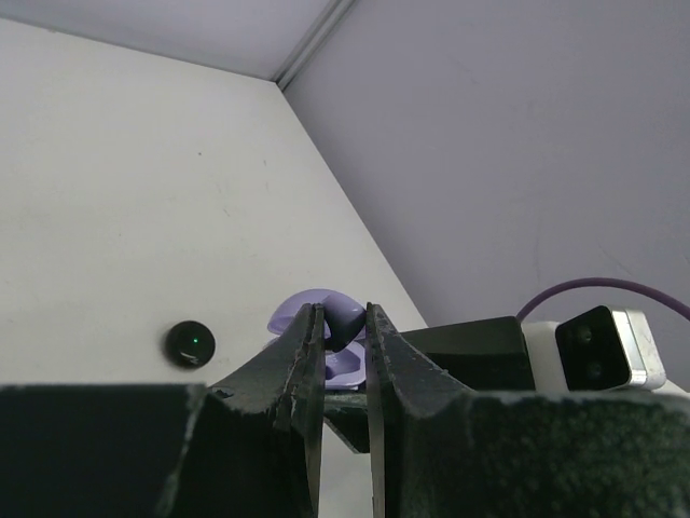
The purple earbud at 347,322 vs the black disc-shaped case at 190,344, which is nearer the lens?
The purple earbud
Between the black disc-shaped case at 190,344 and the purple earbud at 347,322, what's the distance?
Around 12.0 inches
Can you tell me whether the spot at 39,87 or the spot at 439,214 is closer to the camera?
The spot at 39,87
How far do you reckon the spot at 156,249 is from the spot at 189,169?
Around 5.7 inches
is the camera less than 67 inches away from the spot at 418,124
Yes
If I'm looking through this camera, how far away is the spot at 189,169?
Around 21.9 inches
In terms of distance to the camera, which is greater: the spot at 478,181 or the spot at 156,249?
The spot at 478,181
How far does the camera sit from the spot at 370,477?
Around 19.5 inches
